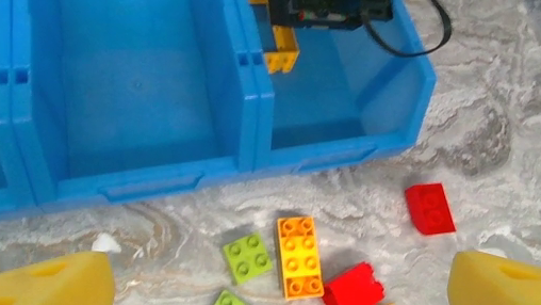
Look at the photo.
Tapping the red brick @ (355,288) on its left edge sends it which way, toward the centre or away from the centre of the image?
Away from the centre.

If the gripper pulled the red brick @ (355,288) sideways toward itself, which way would the red brick @ (355,288) slide, left or right, from the camera's view?
Left.

